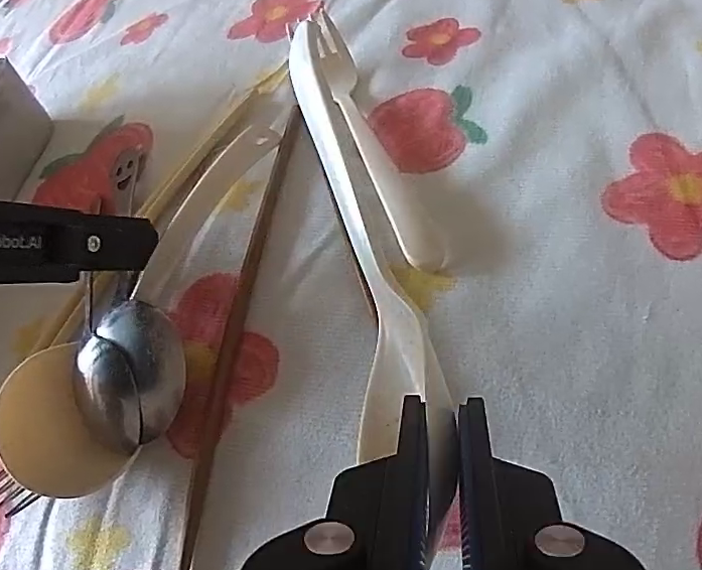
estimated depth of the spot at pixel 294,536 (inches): 3.3
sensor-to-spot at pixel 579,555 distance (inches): 2.9
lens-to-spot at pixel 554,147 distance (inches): 8.5
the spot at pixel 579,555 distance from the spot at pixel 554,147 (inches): 6.8
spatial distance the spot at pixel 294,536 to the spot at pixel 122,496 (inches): 5.3
